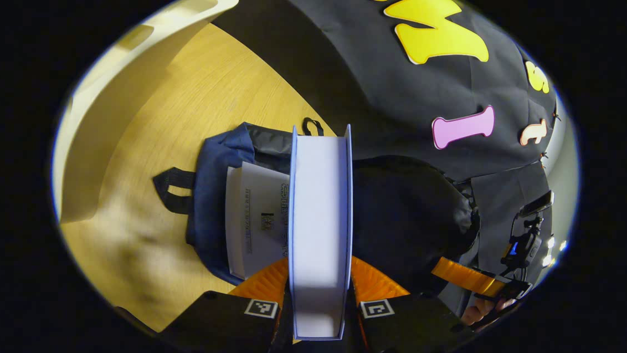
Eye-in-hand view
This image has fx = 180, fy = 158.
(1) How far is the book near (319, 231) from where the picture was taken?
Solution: The camera is 112 mm from the book near (319, 231).
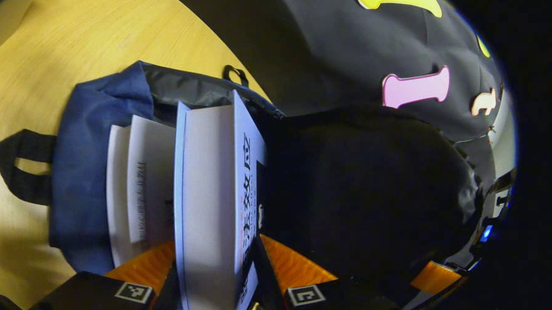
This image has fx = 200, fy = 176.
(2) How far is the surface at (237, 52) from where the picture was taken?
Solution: The camera is 406 mm from the surface at (237, 52).
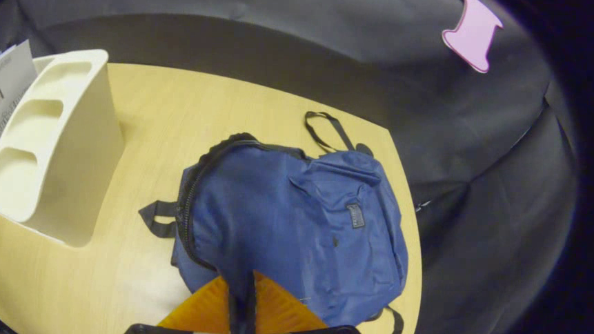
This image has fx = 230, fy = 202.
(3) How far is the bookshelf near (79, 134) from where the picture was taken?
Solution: The camera is 157 mm from the bookshelf near (79, 134).
